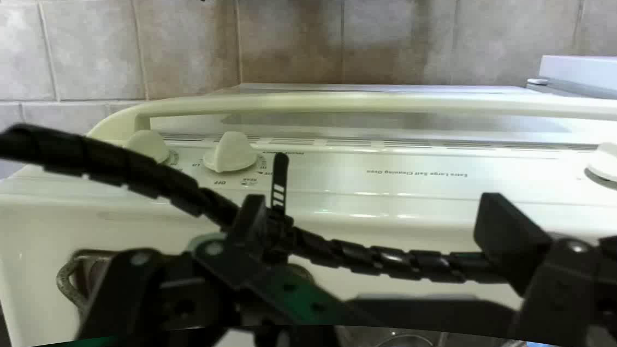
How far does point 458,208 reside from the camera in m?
0.34

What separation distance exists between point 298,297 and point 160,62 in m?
0.97

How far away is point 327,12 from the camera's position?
87.2 centimetres

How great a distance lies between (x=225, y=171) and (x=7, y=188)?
19.1 cm

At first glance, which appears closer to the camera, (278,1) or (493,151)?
(493,151)

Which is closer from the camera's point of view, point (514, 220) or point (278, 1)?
point (514, 220)

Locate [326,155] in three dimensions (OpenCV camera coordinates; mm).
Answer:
(19, -20, 433)

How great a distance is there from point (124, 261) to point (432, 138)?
1.385 ft

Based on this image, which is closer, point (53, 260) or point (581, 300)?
point (581, 300)

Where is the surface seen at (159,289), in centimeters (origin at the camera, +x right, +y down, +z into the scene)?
(-3.7, 2.9, 9.9)

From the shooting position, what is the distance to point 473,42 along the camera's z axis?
2.814ft

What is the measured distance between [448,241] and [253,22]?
0.73 metres

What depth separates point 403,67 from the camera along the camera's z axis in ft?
2.91

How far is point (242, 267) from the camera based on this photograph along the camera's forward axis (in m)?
0.11

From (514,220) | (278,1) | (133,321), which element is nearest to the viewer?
(133,321)

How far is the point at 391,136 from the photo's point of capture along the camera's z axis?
48.5 centimetres

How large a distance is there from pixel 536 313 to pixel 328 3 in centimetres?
87.5

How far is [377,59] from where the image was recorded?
88.9 cm

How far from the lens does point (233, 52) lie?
3.022ft

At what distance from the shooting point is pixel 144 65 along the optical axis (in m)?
0.95

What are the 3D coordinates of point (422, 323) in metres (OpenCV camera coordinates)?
(0.025, 0.033, 0.091)

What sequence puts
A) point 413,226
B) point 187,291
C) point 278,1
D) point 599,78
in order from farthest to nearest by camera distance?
point 278,1 > point 599,78 > point 413,226 > point 187,291

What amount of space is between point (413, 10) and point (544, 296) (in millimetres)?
864
